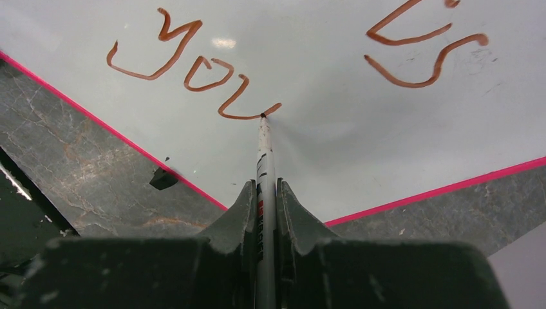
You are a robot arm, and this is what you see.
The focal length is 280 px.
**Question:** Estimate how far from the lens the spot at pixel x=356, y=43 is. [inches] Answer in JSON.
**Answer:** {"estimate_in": 5.3}

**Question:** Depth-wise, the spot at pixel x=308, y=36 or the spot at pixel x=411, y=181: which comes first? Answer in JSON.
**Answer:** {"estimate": "spot at pixel x=308, y=36"}

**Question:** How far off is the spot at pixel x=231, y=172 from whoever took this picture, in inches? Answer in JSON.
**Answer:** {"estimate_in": 9.0}

